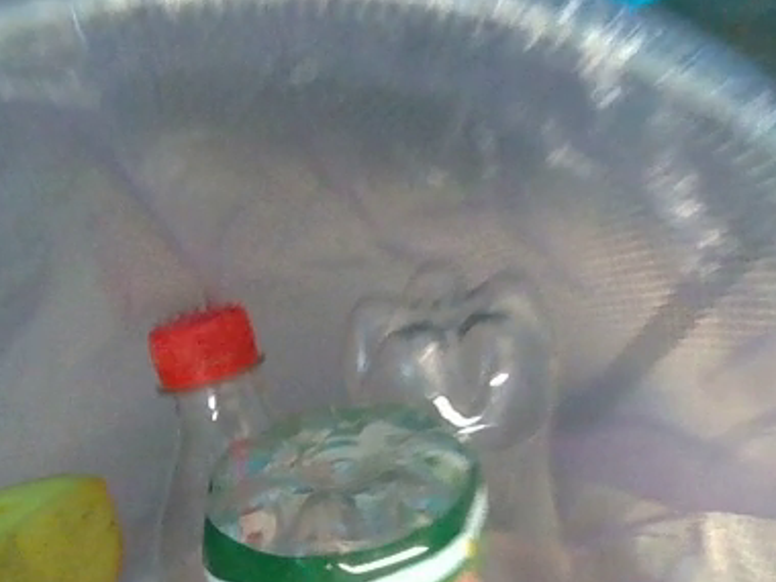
Suppose I rotate this shot 90° clockwise to make it portrait. Will the green-labelled bottle near column 346, row 562 sit higher or lower in the frame than the red-capped bottle near column 203, row 358?
Lower.

Which would a lidar pulse from the camera bounce back from later: the green-labelled bottle near column 346, row 562 or the red-capped bottle near column 203, row 358?
The red-capped bottle.

Which way should a wrist camera swing, right or left, to re-center its view from the red-capped bottle near column 203, row 358 to the green-labelled bottle near column 346, row 562?
Right.

